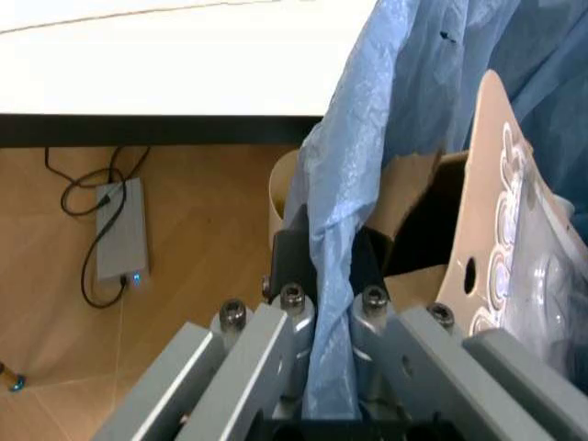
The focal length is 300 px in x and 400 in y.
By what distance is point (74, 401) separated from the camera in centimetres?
76.5

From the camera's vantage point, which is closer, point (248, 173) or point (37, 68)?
point (37, 68)

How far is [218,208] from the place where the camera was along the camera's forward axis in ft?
3.398

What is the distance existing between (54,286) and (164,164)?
1.390 ft

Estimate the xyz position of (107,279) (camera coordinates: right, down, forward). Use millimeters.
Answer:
(-533, 126, 858)

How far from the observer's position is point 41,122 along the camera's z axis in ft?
0.611

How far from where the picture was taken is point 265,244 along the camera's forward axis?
3.327 ft

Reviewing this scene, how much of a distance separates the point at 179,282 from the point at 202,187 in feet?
0.873

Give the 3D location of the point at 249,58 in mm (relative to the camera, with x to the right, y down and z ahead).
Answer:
(-32, -94, 229)

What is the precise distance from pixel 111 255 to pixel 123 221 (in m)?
0.086

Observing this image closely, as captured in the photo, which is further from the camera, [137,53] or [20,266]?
[20,266]

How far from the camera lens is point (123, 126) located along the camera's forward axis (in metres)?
0.197

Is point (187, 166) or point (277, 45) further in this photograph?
point (187, 166)

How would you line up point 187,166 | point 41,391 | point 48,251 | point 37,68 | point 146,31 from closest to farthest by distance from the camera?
point 37,68 < point 146,31 < point 41,391 < point 48,251 < point 187,166

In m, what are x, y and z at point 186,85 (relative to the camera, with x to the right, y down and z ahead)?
(-0.075, -0.072, 0.211)

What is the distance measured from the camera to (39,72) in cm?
19.6

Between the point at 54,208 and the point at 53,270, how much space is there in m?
0.160

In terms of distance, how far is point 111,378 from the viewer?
0.797m

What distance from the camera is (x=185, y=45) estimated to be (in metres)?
0.224

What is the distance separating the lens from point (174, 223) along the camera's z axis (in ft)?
3.231

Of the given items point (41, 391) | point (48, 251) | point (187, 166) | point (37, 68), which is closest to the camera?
point (37, 68)

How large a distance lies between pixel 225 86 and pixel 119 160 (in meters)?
0.983

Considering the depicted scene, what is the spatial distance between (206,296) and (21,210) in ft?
1.956
